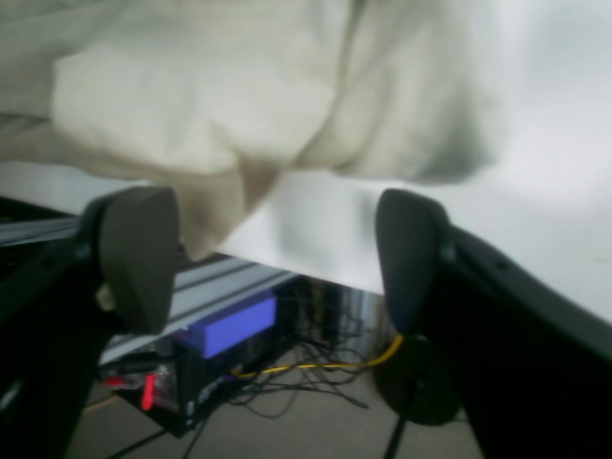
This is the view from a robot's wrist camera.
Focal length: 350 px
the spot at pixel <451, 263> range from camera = 7cm
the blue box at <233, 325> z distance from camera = 40cm
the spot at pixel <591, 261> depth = 14cm
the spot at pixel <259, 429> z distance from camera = 116cm
